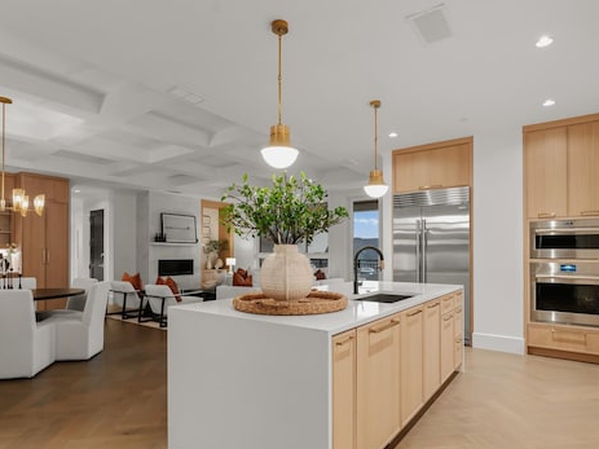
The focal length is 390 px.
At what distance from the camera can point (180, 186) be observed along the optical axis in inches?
344

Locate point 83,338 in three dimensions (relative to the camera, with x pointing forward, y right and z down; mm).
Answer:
(4395, -2417, 1288)

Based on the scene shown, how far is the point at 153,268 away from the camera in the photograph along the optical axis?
9088mm

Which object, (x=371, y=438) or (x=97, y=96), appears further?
(x=97, y=96)

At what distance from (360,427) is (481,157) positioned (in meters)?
3.93

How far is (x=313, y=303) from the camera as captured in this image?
205 centimetres

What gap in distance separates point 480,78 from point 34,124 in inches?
213

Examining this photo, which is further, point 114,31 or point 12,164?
point 12,164

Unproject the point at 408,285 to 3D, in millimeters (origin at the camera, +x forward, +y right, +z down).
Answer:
(3684, 1066, 596)

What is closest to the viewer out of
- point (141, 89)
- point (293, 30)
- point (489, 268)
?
point (293, 30)

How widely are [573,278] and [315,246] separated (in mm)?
6249

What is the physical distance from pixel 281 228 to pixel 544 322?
12.1 feet

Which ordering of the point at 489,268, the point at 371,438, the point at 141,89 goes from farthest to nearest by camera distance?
the point at 489,268 > the point at 141,89 > the point at 371,438

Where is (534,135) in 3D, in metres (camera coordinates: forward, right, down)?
(4.36, 2.70, -1.02)

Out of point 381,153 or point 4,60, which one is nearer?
point 4,60

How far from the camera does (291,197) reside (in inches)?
81.3

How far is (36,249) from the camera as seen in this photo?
6.96m

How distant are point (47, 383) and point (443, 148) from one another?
5108mm

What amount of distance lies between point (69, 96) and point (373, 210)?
677cm

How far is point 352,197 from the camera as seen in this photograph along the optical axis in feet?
30.3

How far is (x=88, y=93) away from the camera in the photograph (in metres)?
4.22

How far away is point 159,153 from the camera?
6558 millimetres

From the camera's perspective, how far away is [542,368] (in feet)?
12.3
